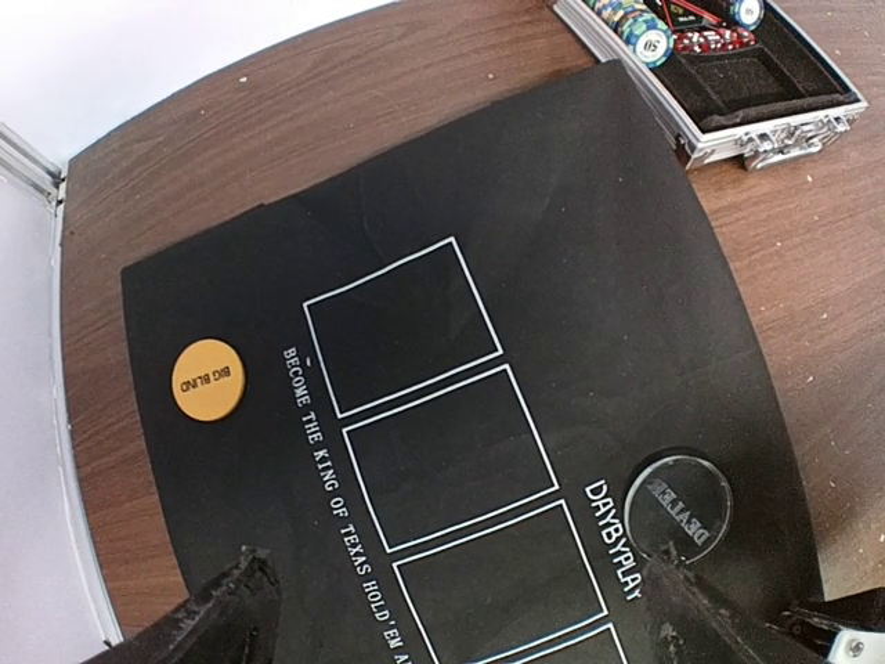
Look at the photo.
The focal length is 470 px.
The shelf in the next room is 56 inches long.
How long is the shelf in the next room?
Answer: The shelf in the next room is 56 inches long.
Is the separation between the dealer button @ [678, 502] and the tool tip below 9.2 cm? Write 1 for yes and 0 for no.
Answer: 0
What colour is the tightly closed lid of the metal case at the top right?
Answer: The case is open, not closed.
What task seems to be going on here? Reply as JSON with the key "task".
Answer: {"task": "setting up or packing away a poker set"}
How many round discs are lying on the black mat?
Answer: There are two round discs on the mat.
